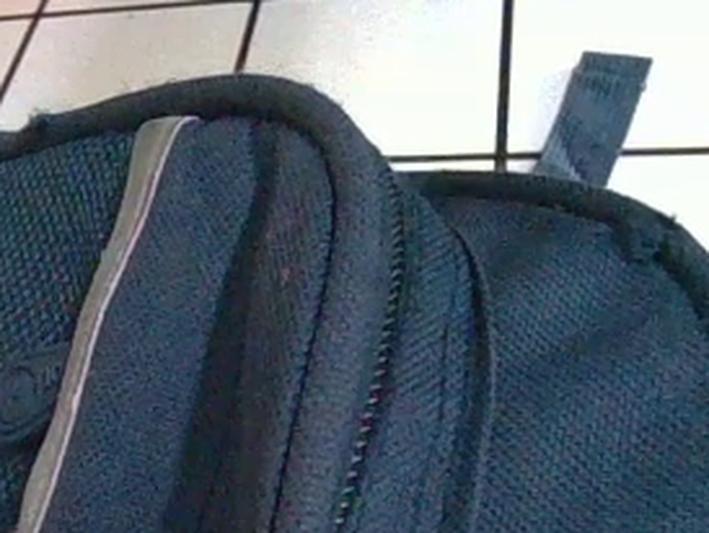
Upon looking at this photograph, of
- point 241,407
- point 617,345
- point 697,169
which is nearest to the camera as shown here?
point 241,407

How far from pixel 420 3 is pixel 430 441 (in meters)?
0.333

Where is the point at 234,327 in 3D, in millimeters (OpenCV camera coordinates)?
(-14, 7, 118)

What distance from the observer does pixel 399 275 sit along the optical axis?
11.4 centimetres

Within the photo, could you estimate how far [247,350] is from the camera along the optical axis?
0.110 meters

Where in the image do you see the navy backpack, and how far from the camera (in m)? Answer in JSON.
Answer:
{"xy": [487, 430], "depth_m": 0.116}

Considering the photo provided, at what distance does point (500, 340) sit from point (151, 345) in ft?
0.140

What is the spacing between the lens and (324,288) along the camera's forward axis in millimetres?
106

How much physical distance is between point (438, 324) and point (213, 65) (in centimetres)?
31.1

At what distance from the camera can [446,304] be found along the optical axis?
12.4 cm

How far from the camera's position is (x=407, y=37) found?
40.8cm

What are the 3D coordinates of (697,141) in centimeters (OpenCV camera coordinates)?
(10.8, -3.8, 35.1)

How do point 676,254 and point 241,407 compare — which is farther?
point 676,254

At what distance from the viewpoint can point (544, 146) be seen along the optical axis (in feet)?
1.163

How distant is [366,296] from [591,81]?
0.291 metres

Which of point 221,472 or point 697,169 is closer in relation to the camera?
point 221,472

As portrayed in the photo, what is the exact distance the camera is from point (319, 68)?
40.2cm

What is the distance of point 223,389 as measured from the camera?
11.4 cm
